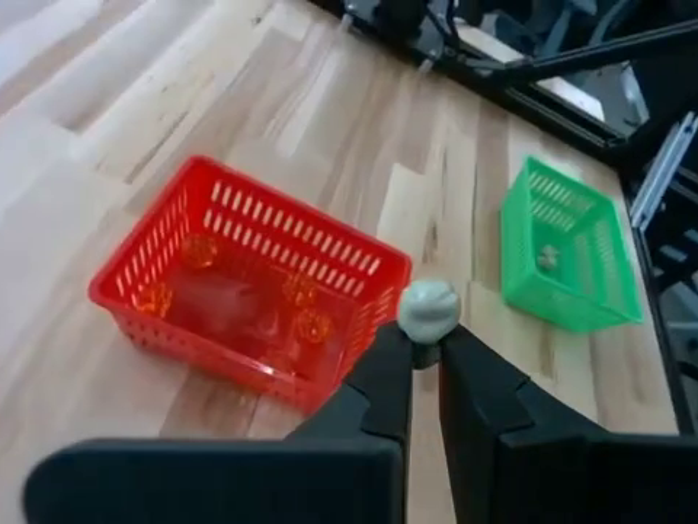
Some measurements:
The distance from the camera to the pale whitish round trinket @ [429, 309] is 9.6 cm.
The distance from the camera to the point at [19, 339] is 25.6 cm.
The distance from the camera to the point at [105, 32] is 40.4 cm.
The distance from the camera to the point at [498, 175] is 51.3 cm.
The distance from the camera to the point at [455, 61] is 57.6 cm.
